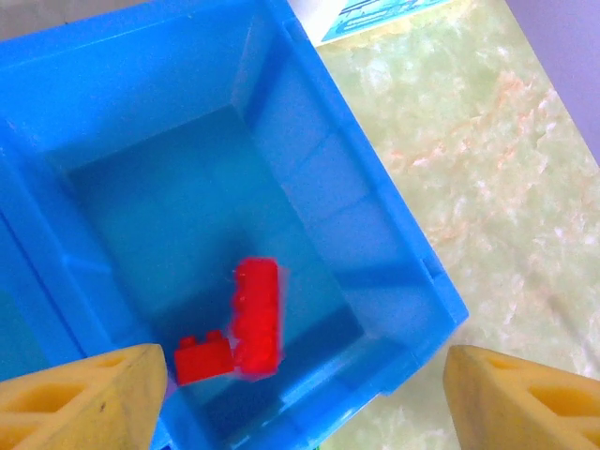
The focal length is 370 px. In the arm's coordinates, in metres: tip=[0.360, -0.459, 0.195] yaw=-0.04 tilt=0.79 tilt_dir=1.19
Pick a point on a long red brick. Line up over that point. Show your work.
Long red brick: pixel (255, 318)
Where the gripper would land: (234, 321)
Offset right in the picture ~ 0.011 m
Offset up in the picture ~ 0.001 m
Picture right, in the arm's axes = (cos(yaw), sin(yaw)) = (cos(-0.04), sin(-0.04)) = (0.999, -0.040)
Picture up, in the arm's axes = (-sin(yaw), cos(yaw)) = (0.040, 0.999)
Move = offset right * picture right + offset up * picture up = 0.011 * (0.999, -0.040) + 0.001 * (0.040, 0.999) = (0.011, 0.001) m
Goal = tip + move = (0.360, -0.459) + (0.011, 0.001) = (0.371, -0.458) m
Distance to move = sqrt(0.011**2 + 0.001**2) = 0.011 m
Lined up before the move (within 0.02 m)? 0.011 < 0.02, so yes
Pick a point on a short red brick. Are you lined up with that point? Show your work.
Short red brick: pixel (199, 356)
Where the gripper would land: (234, 321)
Offset right in the picture ~ -0.019 m
Offset up in the picture ~ -0.021 m
Picture right, in the arm's axes = (cos(yaw), sin(yaw)) = (cos(-0.04), sin(-0.04)) = (0.999, -0.040)
Picture up, in the arm's axes = (-sin(yaw), cos(yaw)) = (0.040, 0.999)
Move = offset right * picture right + offset up * picture up = -0.019 * (0.999, -0.040) + (-0.021) * (0.040, 0.999) = (-0.020, -0.020) m
Goal = tip + move = (0.360, -0.459) + (-0.020, -0.020) = (0.340, -0.479) m
Distance to move = sqrt((-0.020)**2 + (-0.020)**2) = 0.028 m
Lined up (within 0.02 m)? 0.028 >= 0.02, so no
